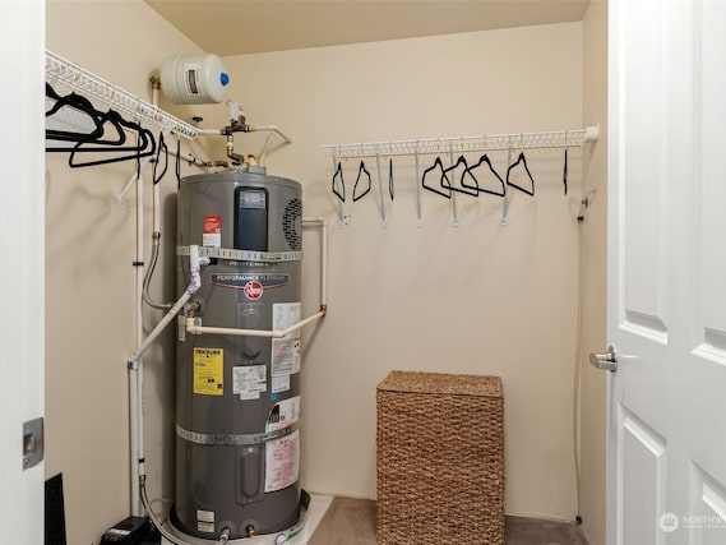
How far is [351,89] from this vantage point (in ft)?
8.50

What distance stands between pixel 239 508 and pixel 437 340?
1.20 meters

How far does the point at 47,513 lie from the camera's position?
4.84 ft

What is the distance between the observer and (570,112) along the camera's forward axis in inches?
94.0

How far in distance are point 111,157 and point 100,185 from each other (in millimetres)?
147

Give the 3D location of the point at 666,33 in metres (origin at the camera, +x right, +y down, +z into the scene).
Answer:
(0.56, -0.44, 0.93)

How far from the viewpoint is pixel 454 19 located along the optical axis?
2.35 meters

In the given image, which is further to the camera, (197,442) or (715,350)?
(197,442)

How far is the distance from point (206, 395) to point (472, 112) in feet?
6.02

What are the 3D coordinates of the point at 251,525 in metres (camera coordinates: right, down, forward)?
(-0.47, 1.08, 2.08)

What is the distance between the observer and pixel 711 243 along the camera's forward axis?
771 mm

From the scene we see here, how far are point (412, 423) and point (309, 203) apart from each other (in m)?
1.25

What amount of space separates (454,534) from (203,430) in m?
1.15

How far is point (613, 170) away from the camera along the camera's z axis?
123 centimetres

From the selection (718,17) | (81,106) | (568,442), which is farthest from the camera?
(568,442)

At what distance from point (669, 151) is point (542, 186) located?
1520mm

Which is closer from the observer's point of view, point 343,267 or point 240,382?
point 240,382

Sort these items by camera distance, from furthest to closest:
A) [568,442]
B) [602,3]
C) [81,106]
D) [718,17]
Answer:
[568,442]
[602,3]
[81,106]
[718,17]

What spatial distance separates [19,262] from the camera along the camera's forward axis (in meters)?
0.57

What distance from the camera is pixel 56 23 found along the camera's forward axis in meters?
1.66

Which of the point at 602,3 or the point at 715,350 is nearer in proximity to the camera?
the point at 715,350

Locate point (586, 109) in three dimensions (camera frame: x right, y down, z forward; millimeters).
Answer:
(1028, -753, 2308)

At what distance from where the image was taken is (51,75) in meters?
1.37
